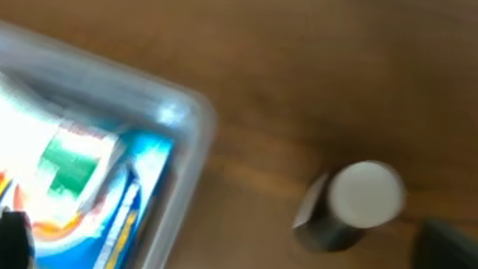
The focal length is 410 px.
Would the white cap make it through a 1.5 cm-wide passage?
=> No.
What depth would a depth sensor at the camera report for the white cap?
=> It's about 19.5 cm away.
